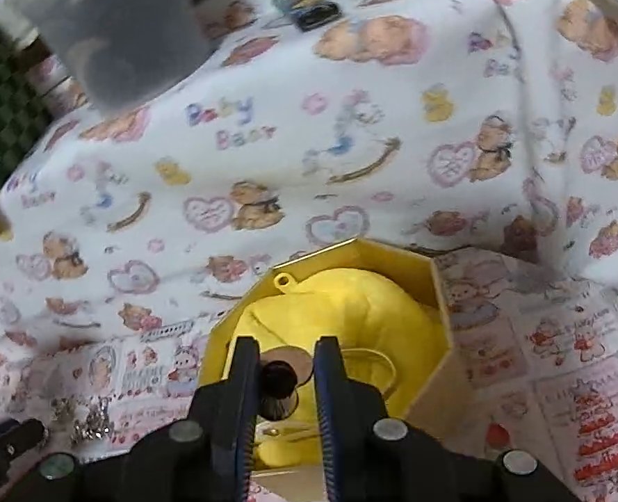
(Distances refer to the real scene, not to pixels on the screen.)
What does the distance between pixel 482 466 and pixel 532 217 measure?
0.609 ft

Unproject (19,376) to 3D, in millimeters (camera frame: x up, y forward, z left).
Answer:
(-114, 301, 253)

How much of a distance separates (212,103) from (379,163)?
0.08 metres

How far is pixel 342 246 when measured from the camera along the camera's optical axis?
221mm

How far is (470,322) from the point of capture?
0.21m

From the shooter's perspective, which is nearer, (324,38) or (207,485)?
(207,485)

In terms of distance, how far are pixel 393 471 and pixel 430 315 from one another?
117mm

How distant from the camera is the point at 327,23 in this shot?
174 millimetres

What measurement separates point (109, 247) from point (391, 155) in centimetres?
17.0

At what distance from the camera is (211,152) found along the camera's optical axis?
7.56 inches

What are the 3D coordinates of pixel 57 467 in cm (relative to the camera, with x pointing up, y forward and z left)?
(-4.0, 6.0, 4.5)

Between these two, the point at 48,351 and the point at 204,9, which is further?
the point at 48,351

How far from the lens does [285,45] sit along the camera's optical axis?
6.82 inches

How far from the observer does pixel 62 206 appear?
214 mm

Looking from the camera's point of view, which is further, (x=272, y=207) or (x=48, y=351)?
(x=48, y=351)

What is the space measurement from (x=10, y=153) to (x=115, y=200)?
102mm

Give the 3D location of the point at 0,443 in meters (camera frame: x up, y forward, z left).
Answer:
(-0.123, 0.193, 0.189)

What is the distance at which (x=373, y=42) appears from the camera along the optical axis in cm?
16.2

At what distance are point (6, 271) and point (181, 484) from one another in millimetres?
259

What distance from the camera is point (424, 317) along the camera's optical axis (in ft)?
0.59

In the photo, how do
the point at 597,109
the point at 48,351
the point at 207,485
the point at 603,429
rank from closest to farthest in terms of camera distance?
the point at 207,485 → the point at 603,429 → the point at 597,109 → the point at 48,351

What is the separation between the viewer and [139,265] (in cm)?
24.7

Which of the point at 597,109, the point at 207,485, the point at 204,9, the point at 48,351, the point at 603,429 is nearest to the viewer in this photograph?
the point at 207,485
